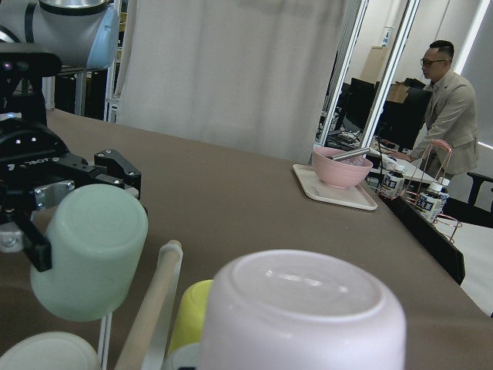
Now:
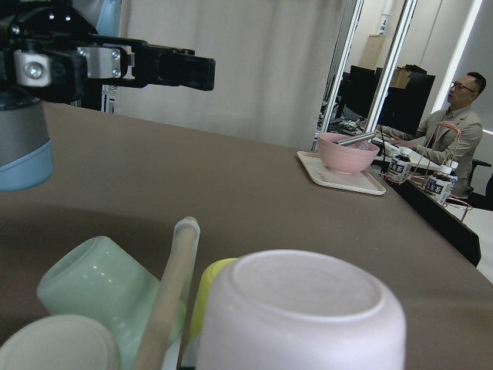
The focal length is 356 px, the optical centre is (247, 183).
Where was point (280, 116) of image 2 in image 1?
[279, 128]
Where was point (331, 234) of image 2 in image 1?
[320, 250]
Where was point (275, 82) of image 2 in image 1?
[275, 94]
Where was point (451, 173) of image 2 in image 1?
[442, 190]
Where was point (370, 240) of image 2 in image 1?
[358, 257]
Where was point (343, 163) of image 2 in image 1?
[337, 177]
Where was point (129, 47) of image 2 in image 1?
moved
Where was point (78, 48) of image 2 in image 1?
moved
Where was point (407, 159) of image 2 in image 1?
[400, 175]
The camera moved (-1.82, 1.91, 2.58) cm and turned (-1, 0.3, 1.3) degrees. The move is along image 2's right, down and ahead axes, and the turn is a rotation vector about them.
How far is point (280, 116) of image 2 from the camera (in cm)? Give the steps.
In image 1: (279, 128)
Lens distortion: small
Corrected for the turn = (279, 128) rotated by (1, -0.3, -1.3) degrees = (276, 121)
Shift in y = 121 - 116 = 5 px, too small to triangulate
Depth ≈ 191.3 cm
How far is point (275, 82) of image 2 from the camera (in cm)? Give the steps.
In image 1: (275, 94)
Lens distortion: small
Corrected for the turn = (275, 94) rotated by (1, -0.3, -1.3) degrees = (271, 87)
Shift in y = 87 - 82 = 5 px, too small to triangulate
Depth ≈ 185.7 cm
